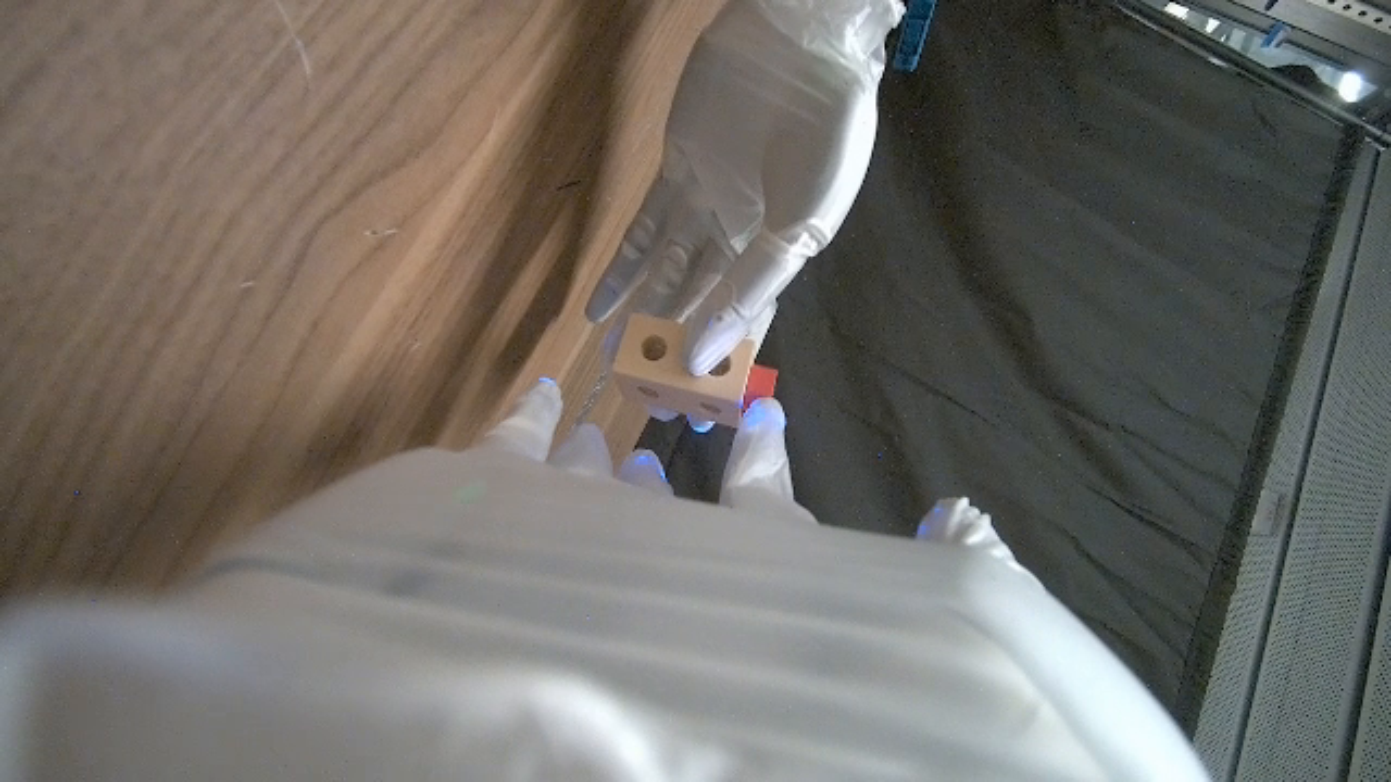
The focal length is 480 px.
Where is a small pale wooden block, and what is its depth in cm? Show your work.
Position in the image: (655, 379)
Edge pixels: (618, 354), (745, 384)
Size in the image = sqrt((745 - 618)**2 + (384 - 354)**2) = 130 px
True size ~ 5.8 cm
Depth = focal length * true size / size in the image = 480 * 5.8 / 130 = 21.4 cm
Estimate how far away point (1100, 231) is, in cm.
77.5
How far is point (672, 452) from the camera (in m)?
0.697
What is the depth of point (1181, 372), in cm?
73.0
